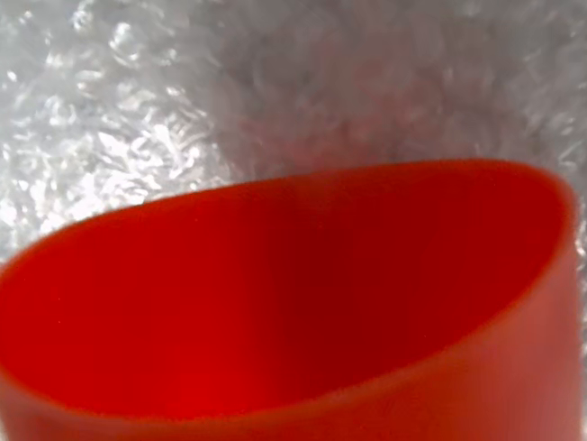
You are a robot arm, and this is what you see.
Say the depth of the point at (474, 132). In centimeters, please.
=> approx. 11.7 cm
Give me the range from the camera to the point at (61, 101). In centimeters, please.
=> approx. 14.0 cm
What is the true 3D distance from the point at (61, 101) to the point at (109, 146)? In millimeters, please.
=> approx. 13 mm
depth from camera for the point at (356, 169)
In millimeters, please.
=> approx. 124 mm
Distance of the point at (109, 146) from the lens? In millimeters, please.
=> approx. 138 mm
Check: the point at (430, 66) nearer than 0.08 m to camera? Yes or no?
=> no
